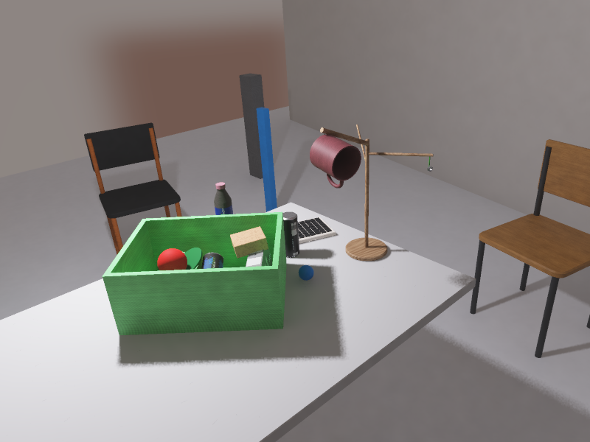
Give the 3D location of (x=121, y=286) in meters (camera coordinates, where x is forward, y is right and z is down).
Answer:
(1.062, -0.398, 0.150)

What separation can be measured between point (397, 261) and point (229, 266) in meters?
0.493

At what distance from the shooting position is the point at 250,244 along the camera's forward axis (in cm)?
121.1

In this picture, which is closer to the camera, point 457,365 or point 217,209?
point 217,209

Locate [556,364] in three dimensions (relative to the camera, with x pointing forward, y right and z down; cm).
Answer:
(205.7, 116.2, 63.7)

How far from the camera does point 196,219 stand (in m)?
1.305

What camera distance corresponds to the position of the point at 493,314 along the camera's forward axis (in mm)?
2387

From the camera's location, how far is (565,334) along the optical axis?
2.223 metres

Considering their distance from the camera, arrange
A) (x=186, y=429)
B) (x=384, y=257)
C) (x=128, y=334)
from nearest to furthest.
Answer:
(x=186, y=429) → (x=128, y=334) → (x=384, y=257)

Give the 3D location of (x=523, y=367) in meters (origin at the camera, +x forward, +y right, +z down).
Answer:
(2.053, 1.012, 0.649)

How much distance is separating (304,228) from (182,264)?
0.515 m

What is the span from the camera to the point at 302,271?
1270 mm

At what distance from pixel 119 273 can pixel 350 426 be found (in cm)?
120.8

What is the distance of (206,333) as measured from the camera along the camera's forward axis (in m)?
1.113

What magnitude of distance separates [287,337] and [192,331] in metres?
0.235

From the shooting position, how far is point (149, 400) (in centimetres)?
93.6

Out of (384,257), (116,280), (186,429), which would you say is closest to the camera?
(186,429)

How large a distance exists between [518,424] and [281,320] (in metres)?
1.257

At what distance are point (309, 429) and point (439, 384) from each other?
601mm

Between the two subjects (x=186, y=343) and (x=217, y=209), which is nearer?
(x=186, y=343)

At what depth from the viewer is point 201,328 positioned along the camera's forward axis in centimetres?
111.3

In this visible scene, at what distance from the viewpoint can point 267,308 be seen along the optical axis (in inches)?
42.71

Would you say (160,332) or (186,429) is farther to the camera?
(160,332)
